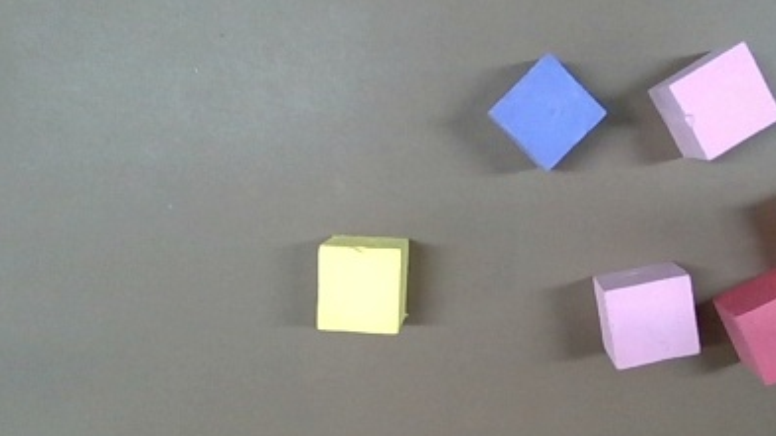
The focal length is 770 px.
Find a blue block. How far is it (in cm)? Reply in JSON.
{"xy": [547, 111], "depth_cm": 53.0}
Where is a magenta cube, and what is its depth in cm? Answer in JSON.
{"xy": [773, 316], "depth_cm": 55.6}
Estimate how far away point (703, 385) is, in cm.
62.4
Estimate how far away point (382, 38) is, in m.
0.580
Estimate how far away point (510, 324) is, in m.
0.615
